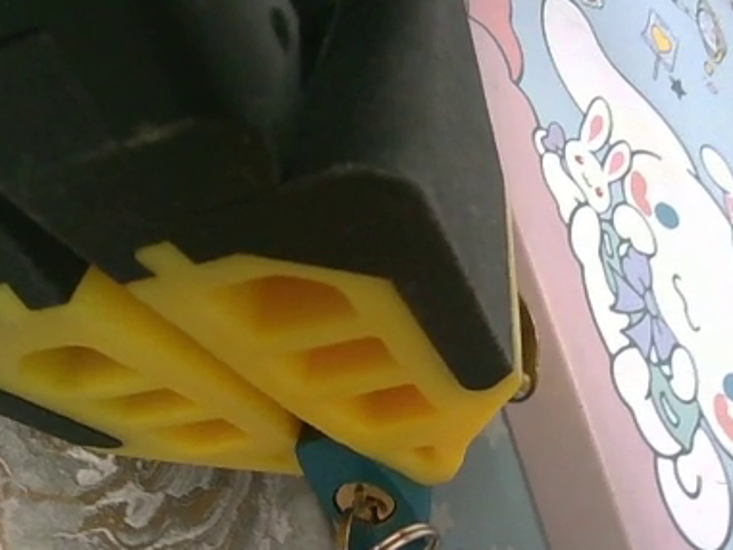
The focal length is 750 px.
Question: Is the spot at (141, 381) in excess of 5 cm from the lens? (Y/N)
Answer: Y

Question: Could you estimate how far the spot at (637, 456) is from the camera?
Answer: about 11.5 cm

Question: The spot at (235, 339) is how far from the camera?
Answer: about 6.6 cm

